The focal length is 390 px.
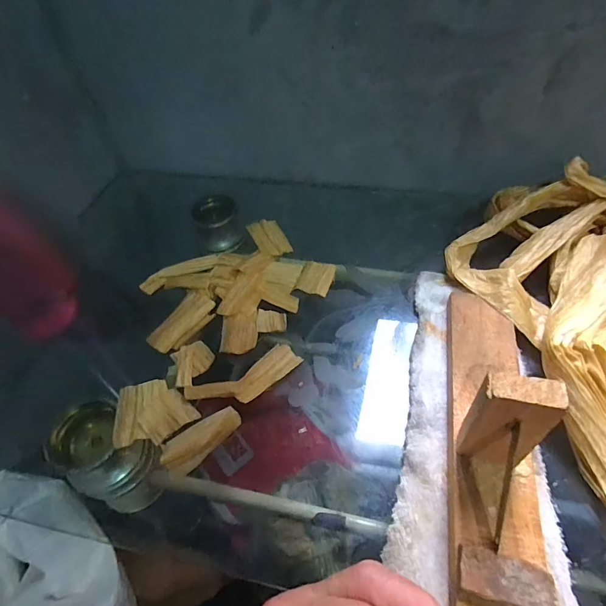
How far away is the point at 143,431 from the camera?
13.81 inches

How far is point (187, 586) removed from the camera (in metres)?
0.563

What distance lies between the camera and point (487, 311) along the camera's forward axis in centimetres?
39.0

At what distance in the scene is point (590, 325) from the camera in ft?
1.066

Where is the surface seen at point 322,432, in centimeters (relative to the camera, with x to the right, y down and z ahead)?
(2.9, 19.8, 59.1)

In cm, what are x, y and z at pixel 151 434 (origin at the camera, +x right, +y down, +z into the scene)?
(-13.7, 11.8, 34.8)

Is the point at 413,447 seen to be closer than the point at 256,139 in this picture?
Yes

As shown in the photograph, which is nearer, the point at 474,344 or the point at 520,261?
the point at 474,344

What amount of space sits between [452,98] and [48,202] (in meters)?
0.524

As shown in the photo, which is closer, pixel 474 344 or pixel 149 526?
pixel 474 344

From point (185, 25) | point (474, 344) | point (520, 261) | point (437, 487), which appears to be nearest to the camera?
point (437, 487)

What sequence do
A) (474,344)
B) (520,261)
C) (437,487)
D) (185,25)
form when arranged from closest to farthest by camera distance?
(437,487), (474,344), (520,261), (185,25)

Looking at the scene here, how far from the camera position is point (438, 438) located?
333 mm

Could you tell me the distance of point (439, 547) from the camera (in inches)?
11.12

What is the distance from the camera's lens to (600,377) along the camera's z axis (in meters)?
0.308

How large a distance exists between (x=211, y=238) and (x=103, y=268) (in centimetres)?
20.8

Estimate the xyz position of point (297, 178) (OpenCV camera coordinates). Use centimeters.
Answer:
(-0.9, -18.8, 58.4)

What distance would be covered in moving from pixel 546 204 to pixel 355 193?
0.826ft

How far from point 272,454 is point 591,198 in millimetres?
526

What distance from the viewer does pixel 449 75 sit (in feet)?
1.475

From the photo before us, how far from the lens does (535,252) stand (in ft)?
1.360

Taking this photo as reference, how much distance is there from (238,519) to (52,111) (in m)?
0.594

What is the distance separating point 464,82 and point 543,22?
85mm
